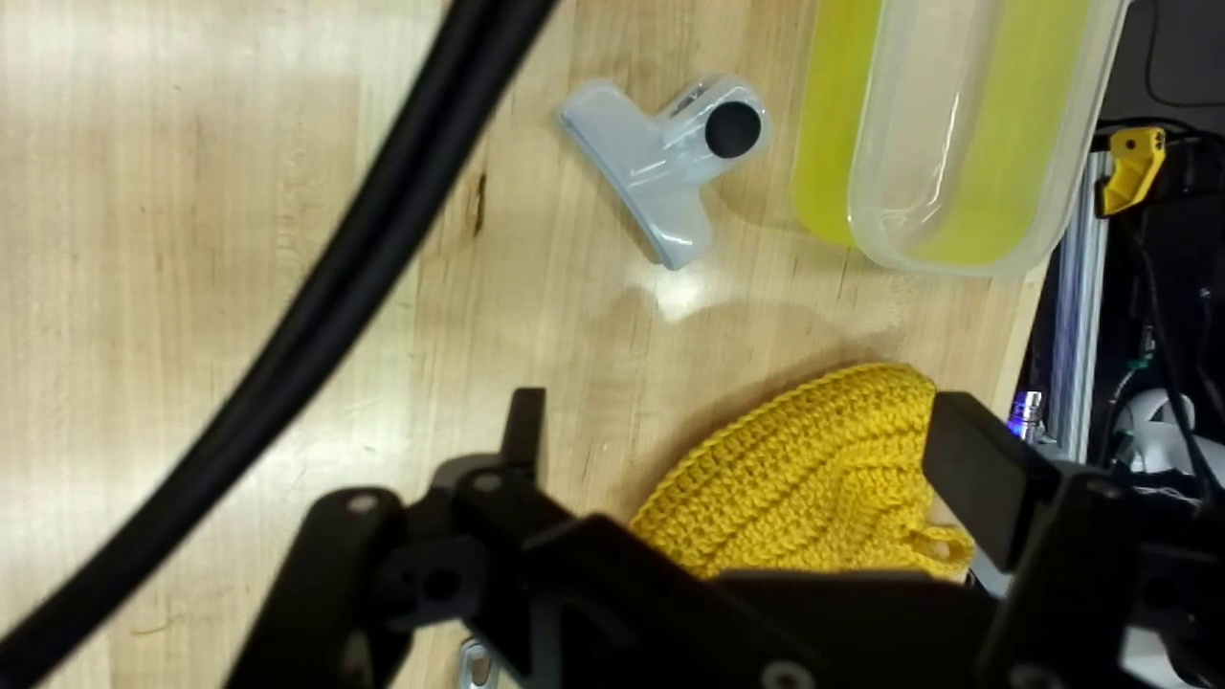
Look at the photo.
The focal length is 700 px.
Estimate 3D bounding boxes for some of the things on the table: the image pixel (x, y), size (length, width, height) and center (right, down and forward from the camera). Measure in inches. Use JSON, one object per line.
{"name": "white plastic bag clip", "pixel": [657, 166], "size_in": [3.3, 2.3, 1.7], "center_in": [1.0, -3.1, 11.3]}

